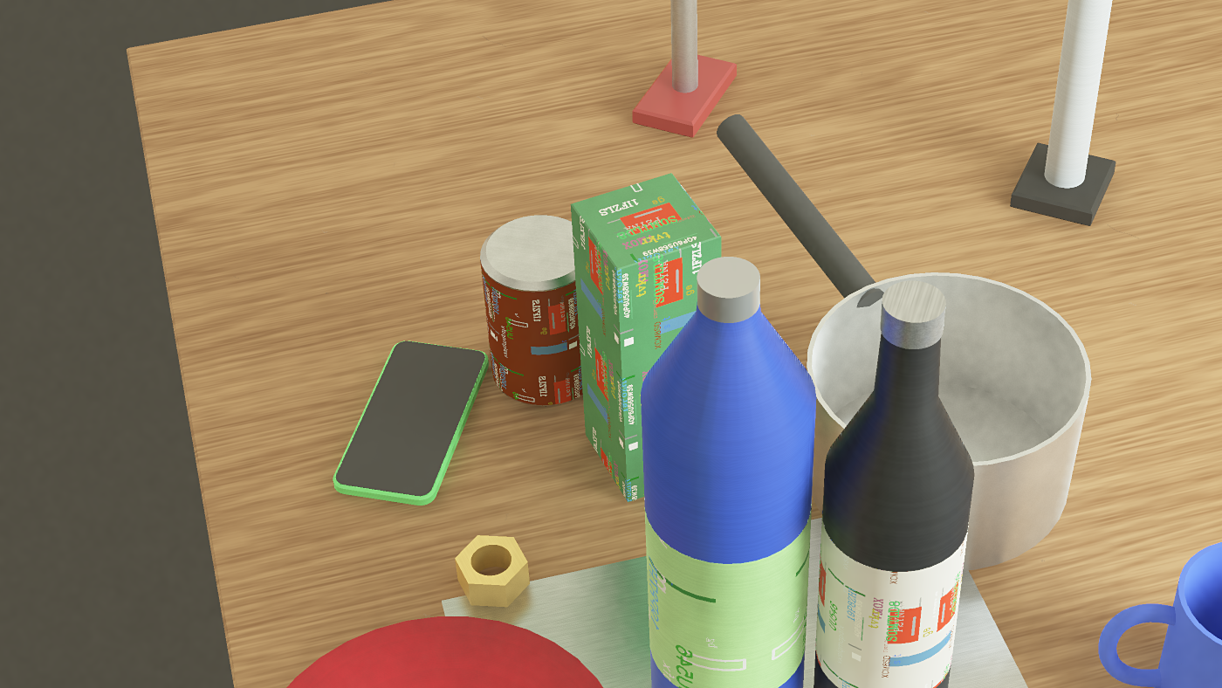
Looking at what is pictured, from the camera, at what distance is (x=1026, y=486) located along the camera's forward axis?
46.61 inches

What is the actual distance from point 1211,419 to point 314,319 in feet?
2.00

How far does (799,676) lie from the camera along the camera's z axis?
113.4cm

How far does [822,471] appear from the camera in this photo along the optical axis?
1234 mm

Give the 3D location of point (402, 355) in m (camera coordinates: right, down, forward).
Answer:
(-0.141, 0.008, 1.371)

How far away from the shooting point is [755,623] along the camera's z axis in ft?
3.50

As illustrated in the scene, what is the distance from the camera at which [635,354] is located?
1.19 m

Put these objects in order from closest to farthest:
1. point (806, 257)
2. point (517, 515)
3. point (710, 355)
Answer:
point (710, 355) < point (517, 515) < point (806, 257)

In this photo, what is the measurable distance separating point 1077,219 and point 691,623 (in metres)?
0.54

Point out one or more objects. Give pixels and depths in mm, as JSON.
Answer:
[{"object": "mug", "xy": [1185, 636], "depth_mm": 1079}, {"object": "bottle", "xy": [728, 493], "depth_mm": 995}]

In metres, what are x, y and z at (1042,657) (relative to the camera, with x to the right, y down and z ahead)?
(0.251, 0.182, 1.174)

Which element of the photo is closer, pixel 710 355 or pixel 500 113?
pixel 710 355

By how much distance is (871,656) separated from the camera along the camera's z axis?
3.541 feet

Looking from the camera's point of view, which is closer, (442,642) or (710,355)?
(710,355)

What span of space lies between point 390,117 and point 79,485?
39.35 inches

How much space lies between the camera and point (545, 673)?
1158 mm

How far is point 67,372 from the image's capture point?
254.8cm

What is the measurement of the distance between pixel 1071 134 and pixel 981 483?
36.8 centimetres
